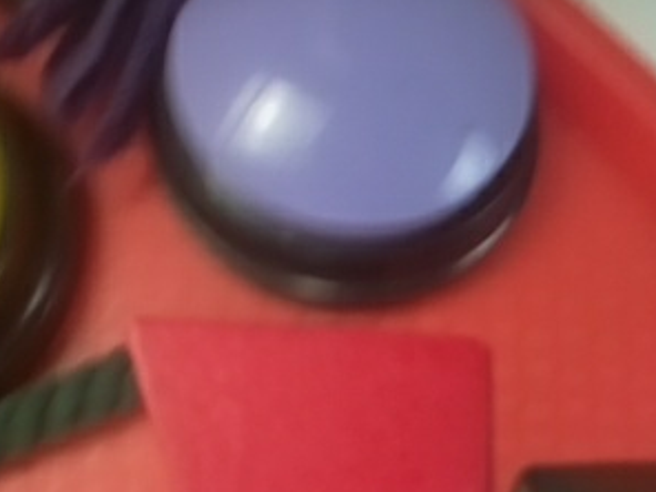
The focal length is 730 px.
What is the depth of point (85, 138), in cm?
15.9
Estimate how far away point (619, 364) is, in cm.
16.4
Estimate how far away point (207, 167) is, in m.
0.135
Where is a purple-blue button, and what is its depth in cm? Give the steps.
Pixel: (349, 103)
Edge pixels: (156, 139), (537, 97)
Apparent size = √((537 - 156)² + (139 - 97)²) = 383 px
Physical size ≈ 7.5 cm
Distance from the camera = focal length × physical size / apparent size = 730 × 7.5 / 383 = 14.3 cm
